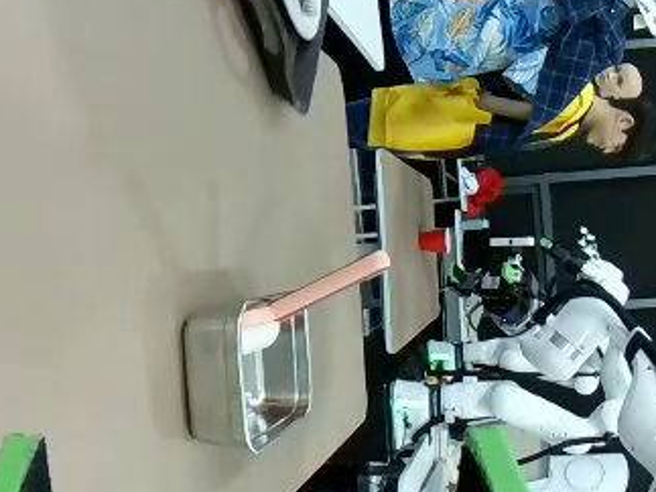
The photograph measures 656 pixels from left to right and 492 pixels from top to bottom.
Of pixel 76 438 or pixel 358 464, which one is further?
pixel 358 464

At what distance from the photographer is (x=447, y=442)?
253.5 cm

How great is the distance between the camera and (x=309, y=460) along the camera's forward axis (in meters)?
0.891

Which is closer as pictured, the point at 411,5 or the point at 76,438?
the point at 76,438

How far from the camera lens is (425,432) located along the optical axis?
7.292 feet

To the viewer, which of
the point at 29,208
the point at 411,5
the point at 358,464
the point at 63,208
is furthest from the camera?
the point at 358,464

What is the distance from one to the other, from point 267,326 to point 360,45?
99.0 centimetres

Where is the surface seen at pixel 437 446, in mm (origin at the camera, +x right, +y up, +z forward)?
(391, -693, 2496)

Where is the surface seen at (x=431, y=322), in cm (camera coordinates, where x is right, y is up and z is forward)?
(42.5, -30.8, 298.3)

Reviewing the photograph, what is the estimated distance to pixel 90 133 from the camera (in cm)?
47.5

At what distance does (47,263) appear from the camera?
0.421 m

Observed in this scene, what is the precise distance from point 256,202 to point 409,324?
1.727 meters

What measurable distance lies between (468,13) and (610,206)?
3.101 m

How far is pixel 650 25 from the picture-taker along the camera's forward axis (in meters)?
1.762

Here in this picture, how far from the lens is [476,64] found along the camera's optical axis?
187.4 cm

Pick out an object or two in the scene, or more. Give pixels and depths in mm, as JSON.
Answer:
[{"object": "tray", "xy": [285, 31], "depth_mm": 800}]

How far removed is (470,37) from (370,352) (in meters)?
0.915

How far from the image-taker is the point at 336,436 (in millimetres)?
1008
